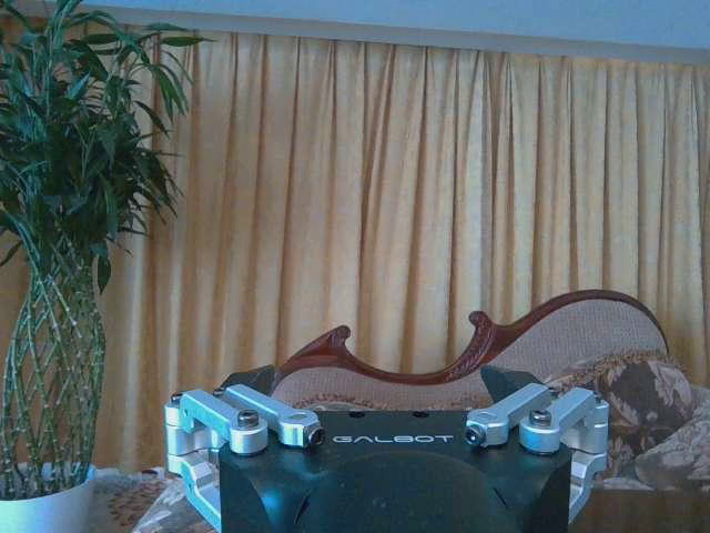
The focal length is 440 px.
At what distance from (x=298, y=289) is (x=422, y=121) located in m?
1.109

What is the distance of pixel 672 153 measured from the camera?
2.446m

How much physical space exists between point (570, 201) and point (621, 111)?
590 millimetres

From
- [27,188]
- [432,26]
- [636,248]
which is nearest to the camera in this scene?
[27,188]

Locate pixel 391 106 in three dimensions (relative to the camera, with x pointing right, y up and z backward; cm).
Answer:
(18.5, 89.1, -233.5)

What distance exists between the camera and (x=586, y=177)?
2409mm

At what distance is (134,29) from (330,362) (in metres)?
1.986

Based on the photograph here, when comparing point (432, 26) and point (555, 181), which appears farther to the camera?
point (555, 181)

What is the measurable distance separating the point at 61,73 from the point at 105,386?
1433 millimetres

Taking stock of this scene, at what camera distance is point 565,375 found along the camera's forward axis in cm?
157.7

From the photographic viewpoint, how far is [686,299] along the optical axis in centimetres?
238.8

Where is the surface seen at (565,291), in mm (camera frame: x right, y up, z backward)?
(1137, -103, -2370)

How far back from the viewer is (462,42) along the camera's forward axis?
2.277 meters

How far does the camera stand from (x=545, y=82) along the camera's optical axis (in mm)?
2408

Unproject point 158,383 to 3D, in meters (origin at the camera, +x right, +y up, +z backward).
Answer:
(-1.005, -0.563, -2.202)

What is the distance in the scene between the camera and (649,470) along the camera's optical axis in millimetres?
1302

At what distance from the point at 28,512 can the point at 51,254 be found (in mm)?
850

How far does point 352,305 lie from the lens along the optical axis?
2.256 meters

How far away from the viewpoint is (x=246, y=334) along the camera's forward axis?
7.426ft

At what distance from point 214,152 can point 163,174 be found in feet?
1.724

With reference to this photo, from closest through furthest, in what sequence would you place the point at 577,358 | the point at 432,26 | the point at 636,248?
the point at 577,358 → the point at 432,26 → the point at 636,248

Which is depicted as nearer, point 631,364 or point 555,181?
point 631,364

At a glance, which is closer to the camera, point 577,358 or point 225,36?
point 577,358
